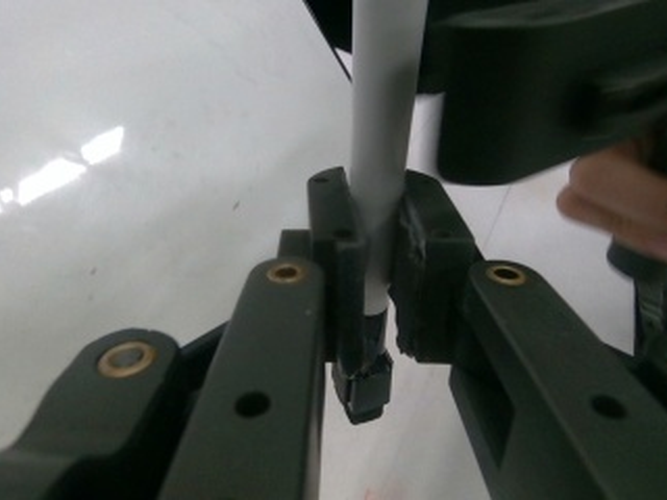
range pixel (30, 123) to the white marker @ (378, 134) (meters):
0.138
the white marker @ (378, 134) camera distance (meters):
0.092
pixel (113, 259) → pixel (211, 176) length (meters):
0.060
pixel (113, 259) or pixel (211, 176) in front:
pixel (113, 259)
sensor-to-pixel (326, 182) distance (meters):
0.108
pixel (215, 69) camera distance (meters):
0.226
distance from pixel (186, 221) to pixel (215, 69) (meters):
0.084
